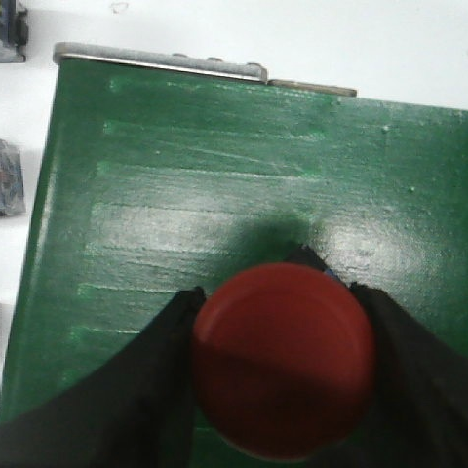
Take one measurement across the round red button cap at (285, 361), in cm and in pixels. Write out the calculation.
Real size ≈ 3.8 cm
Opposite edges: (192, 361), (374, 361)
Size in the image = 374 − 192 = 182 px
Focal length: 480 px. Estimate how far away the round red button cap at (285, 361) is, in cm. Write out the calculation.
Distance from the camera = focal length × real size ÷ size in the image = 480 × 3.8 ÷ 182 = 10.0 cm
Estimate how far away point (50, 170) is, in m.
0.173
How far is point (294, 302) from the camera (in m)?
0.099
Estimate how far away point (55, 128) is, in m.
0.174
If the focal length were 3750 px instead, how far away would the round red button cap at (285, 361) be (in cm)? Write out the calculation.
Distance from the camera = focal length × real size ÷ size in the image = 3750 × 3.8 ÷ 182 = 78.3 cm
